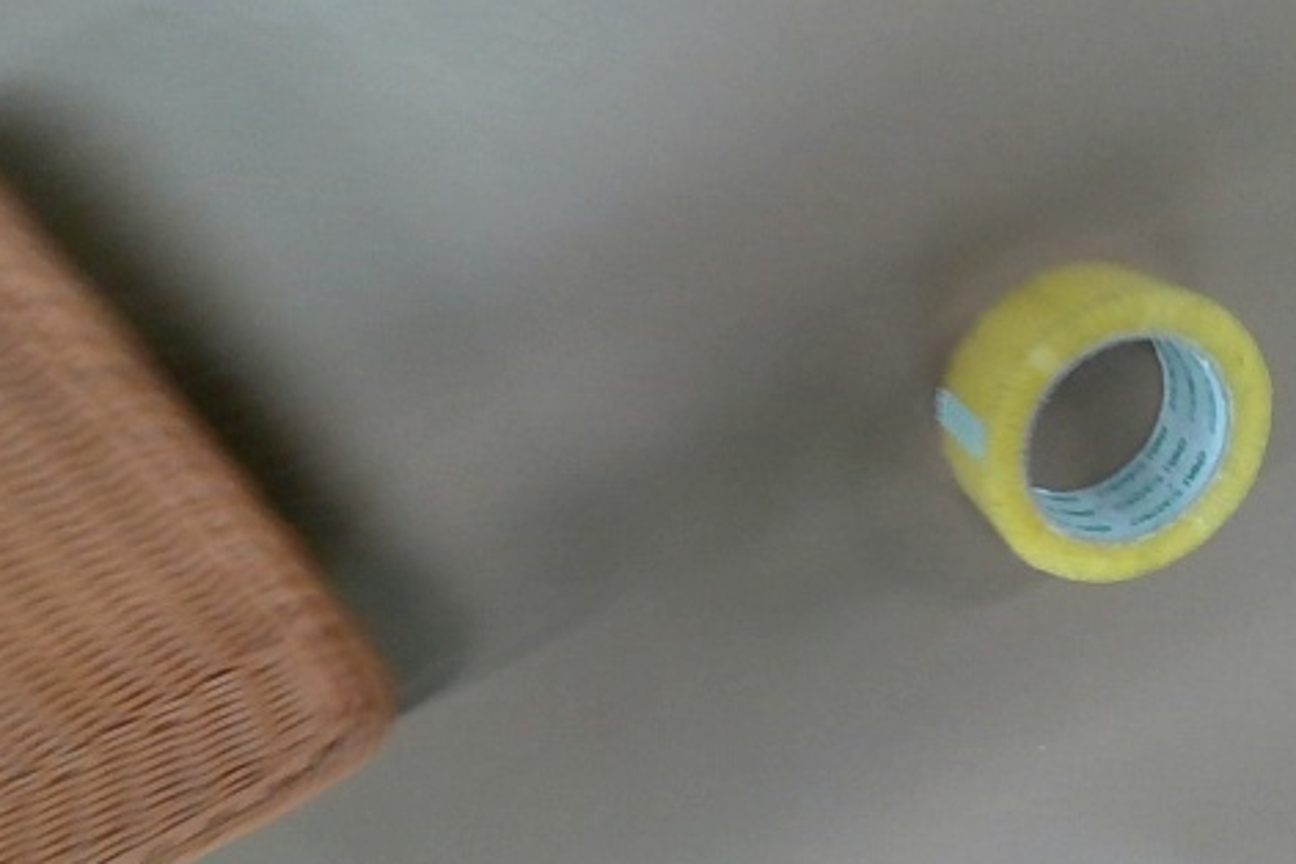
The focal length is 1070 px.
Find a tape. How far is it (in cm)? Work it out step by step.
Position in the image: (1118, 526)
Edge pixels: (995, 306), (1215, 526)
Size in the image = sqrt((1215 - 995)^2 + (526 - 306)^2) = 311 px
Real size ≈ 12.2 cm
Depth = focal length * real size / size in the image = 1070 * 12.2 / 311 = 42.0 cm
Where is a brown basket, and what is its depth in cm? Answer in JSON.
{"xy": [127, 675], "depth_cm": 39.2}
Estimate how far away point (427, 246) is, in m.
0.35
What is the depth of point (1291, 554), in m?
0.47
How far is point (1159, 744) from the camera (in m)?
0.49
